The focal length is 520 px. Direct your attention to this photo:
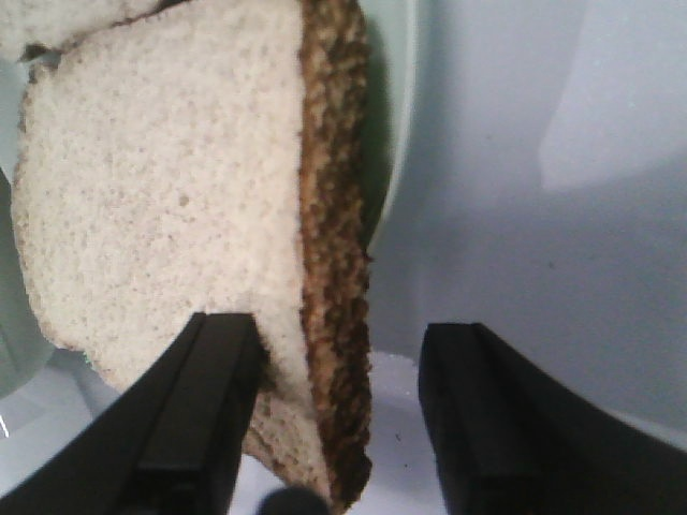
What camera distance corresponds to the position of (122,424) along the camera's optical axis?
0.254 feet

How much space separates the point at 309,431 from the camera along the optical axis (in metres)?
0.108

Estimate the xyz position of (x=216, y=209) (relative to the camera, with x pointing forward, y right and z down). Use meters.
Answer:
(0.117, -0.029, -0.005)

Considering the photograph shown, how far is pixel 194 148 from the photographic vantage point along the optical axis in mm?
119

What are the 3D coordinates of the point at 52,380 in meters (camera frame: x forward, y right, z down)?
(0.307, -0.169, 0.085)

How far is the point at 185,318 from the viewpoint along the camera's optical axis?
133 millimetres

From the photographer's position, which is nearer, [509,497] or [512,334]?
[509,497]

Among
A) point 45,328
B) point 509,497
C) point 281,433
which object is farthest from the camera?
point 45,328

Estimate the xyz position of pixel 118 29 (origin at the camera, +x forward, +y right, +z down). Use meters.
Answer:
(0.133, -0.057, -0.051)

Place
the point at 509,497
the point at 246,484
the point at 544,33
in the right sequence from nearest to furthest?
the point at 509,497 → the point at 544,33 → the point at 246,484

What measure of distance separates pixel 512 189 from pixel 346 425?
0.193 feet

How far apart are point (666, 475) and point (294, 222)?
6.8cm

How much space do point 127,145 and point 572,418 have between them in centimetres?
11.8

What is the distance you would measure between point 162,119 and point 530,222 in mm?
86

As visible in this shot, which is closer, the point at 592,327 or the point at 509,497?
the point at 509,497

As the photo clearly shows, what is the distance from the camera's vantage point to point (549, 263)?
0.354 feet

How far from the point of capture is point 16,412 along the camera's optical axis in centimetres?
37.4

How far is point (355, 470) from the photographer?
0.113m

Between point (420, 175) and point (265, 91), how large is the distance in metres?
0.039

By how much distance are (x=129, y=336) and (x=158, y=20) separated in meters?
0.086

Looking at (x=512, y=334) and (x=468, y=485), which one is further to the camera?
(x=512, y=334)

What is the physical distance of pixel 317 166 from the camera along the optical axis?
0.096 metres

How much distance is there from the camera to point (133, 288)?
0.482 ft
